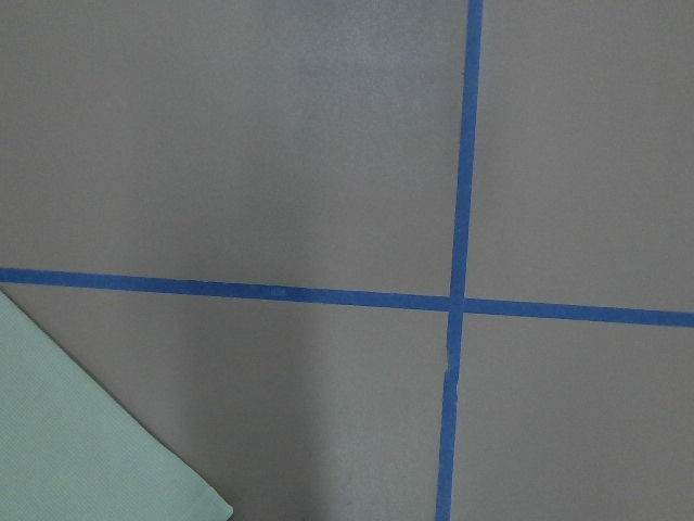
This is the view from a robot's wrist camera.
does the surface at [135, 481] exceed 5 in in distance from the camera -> yes
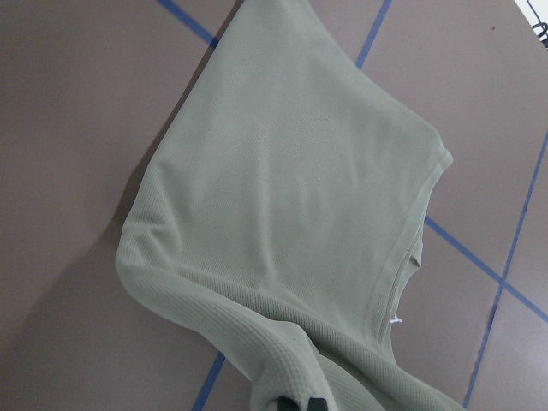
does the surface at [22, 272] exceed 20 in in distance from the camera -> no
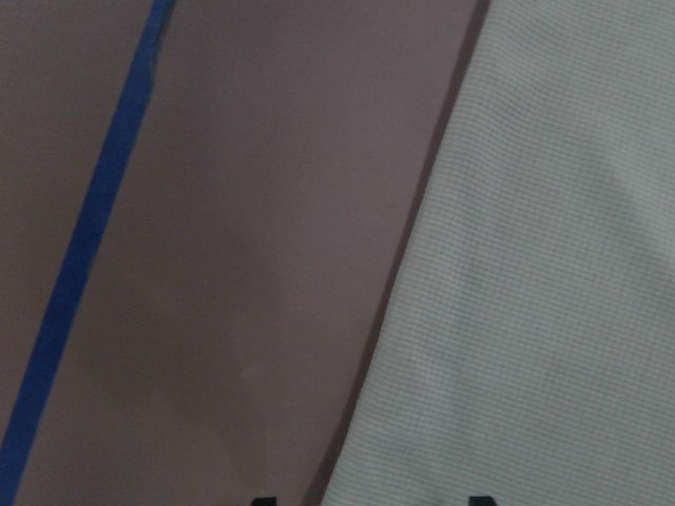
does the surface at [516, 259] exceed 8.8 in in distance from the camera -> no
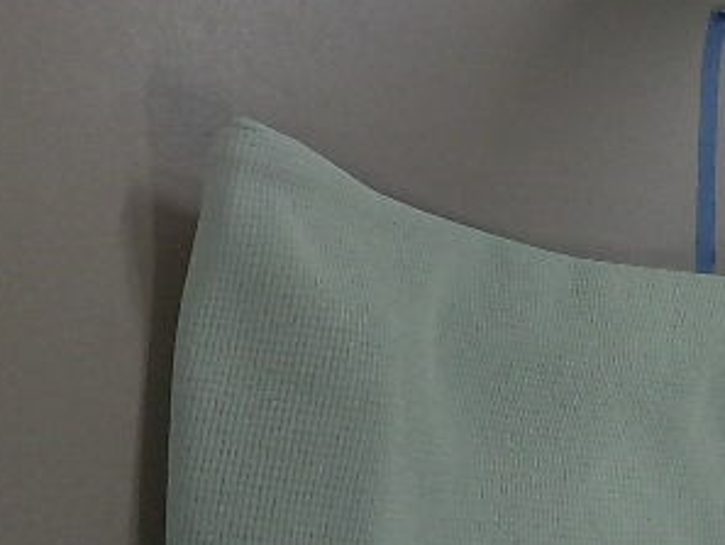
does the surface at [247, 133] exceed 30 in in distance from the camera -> no
